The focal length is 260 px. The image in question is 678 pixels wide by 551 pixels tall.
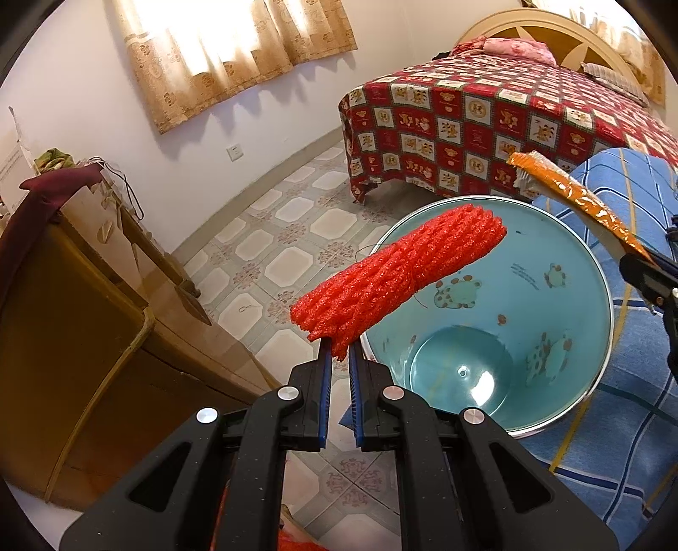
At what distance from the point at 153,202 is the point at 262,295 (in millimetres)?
826

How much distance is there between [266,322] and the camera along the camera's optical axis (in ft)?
3.182

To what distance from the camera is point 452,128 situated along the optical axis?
655 mm

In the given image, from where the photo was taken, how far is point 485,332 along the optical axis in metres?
0.342

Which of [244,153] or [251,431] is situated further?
[244,153]

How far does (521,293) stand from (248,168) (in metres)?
1.598

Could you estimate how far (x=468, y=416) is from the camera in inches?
2.46

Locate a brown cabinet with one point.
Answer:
[85, 339]

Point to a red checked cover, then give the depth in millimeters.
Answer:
(466, 127), 617 millimeters

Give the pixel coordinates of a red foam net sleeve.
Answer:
(398, 276)

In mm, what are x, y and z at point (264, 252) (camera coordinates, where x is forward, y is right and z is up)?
(1227, -364, 124)

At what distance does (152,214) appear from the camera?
1.121 metres

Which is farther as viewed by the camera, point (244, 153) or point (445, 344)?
point (244, 153)

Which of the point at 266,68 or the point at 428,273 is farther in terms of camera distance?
the point at 266,68

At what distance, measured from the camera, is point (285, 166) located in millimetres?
1637

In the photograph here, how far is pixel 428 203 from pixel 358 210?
1.104 feet

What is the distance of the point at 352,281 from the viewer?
11.1 centimetres

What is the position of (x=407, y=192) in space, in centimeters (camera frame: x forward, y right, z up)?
(121.5, 33.6, 42.4)

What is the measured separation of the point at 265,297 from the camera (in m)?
1.050

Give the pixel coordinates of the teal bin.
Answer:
(593, 382)

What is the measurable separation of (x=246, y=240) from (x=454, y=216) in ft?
4.415
